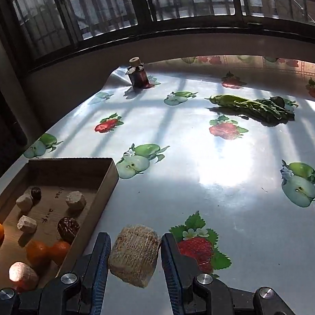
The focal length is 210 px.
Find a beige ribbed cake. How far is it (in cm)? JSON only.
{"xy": [135, 254], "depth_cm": 10.2}
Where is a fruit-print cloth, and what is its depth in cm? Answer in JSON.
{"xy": [239, 186], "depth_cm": 25.5}
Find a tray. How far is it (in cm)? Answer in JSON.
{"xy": [108, 183], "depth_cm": 29.2}
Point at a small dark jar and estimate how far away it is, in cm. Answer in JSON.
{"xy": [138, 76], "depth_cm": 59.8}
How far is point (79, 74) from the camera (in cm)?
144.7
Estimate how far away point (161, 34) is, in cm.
102.5
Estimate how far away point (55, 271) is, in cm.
23.3
